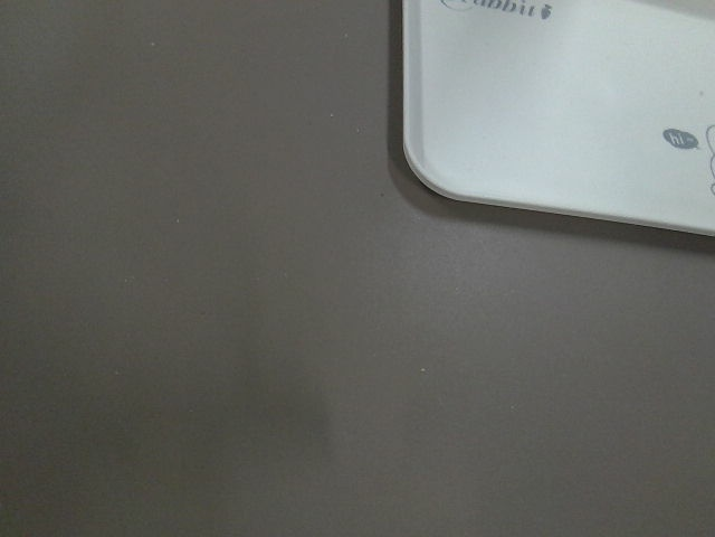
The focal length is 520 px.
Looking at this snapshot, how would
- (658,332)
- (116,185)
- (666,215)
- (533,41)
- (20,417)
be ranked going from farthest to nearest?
(533,41) > (666,215) > (658,332) > (116,185) > (20,417)

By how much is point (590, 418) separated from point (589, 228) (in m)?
0.11

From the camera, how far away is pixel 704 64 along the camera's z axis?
1.309ft

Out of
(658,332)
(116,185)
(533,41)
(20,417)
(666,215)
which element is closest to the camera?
(20,417)

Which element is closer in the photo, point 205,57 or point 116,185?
point 116,185

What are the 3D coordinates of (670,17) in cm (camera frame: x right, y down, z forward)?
(25.0, -20.3, 41.3)

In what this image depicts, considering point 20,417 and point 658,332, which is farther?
point 658,332

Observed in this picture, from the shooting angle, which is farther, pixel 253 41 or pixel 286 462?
pixel 253 41

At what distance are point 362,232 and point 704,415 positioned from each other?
0.21 meters

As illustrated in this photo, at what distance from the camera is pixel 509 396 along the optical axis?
26.4 centimetres

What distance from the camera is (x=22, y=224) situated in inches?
9.69

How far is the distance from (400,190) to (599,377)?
14.8 centimetres

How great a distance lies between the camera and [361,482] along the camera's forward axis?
23.4 cm

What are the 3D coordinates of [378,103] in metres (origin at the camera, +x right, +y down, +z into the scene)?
(0.012, -0.103, 0.318)

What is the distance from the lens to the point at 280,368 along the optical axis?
0.805 feet

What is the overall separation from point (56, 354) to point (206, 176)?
11.2cm

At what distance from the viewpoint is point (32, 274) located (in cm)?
23.9

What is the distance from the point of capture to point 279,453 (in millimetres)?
231

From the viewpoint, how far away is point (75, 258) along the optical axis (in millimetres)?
245

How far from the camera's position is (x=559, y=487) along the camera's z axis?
251 mm

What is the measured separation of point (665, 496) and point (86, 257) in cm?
30.8

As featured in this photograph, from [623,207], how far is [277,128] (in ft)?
0.71

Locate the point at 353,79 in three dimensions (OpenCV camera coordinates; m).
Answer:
(-0.003, -0.118, 0.321)
